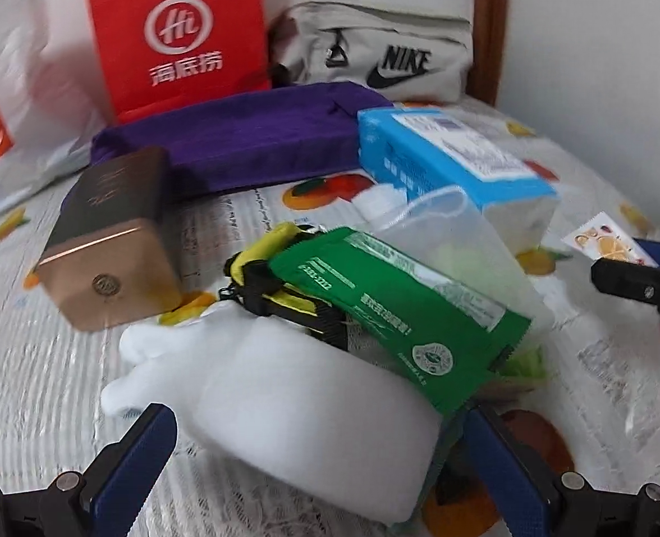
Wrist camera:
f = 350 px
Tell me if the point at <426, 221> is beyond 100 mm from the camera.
yes
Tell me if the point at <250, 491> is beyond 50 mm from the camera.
yes
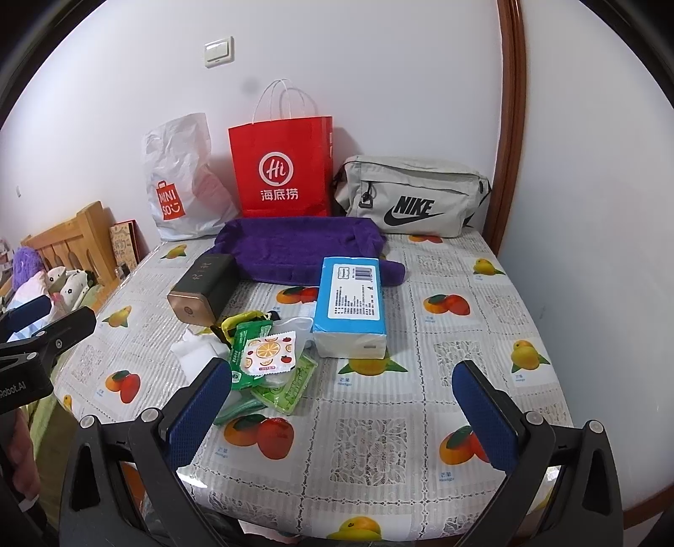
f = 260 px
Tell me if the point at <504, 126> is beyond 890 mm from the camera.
no
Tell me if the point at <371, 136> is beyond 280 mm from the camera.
yes
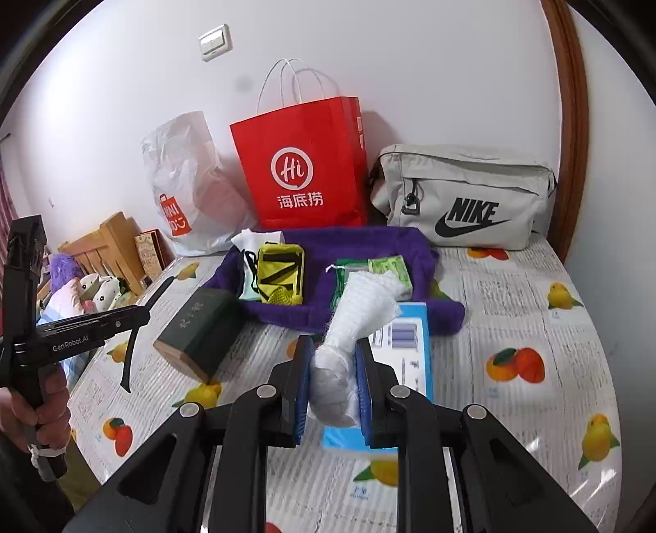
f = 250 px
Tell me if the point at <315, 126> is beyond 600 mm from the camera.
no
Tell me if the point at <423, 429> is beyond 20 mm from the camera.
yes
